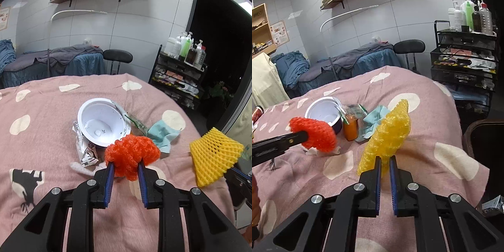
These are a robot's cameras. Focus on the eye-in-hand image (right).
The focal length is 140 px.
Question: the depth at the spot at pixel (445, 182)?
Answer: 132 millimeters

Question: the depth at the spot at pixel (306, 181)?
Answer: 189 millimeters

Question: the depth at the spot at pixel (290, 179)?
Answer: 199 millimeters

